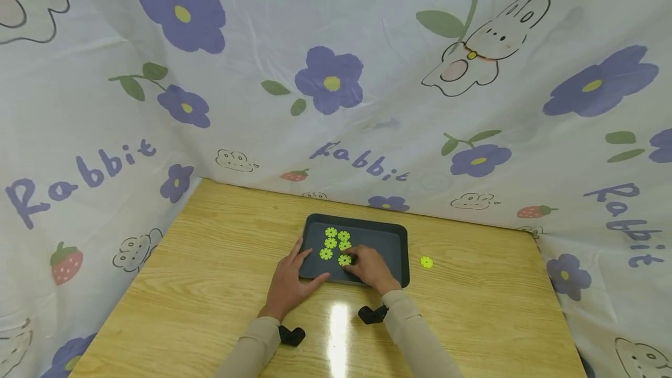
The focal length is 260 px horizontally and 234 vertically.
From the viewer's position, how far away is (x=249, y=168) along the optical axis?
658 millimetres

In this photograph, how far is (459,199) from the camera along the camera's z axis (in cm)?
65.7

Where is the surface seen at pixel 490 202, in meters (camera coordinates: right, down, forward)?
(0.367, 0.039, 0.649)

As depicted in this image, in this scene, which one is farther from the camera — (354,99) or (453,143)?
(453,143)

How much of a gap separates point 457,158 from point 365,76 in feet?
0.91

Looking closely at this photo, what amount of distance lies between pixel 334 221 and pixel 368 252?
0.17 meters

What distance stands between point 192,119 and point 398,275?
0.60 m

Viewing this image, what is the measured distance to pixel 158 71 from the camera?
17.81 inches

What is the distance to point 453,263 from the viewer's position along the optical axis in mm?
672

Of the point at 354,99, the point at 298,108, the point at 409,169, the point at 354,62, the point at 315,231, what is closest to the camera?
the point at 354,62

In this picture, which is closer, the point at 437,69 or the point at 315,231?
the point at 437,69

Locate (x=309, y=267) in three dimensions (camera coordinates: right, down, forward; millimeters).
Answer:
(-84, 206, 608)

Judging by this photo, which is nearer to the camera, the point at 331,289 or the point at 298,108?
the point at 298,108

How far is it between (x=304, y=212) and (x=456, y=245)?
0.43 m

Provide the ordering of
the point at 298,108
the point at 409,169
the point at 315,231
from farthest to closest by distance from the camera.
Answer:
the point at 315,231 > the point at 409,169 > the point at 298,108

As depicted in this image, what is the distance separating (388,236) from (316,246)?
0.20 m

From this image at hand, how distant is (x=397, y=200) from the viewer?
0.70 m

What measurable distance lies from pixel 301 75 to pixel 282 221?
41.7 cm

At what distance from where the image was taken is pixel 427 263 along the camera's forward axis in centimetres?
66.1

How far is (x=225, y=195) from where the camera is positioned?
0.73m

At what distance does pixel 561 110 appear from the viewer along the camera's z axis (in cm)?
41.2

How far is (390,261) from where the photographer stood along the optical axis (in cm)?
65.7

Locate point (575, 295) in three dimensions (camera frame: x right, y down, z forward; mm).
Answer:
(531, 272, 592)
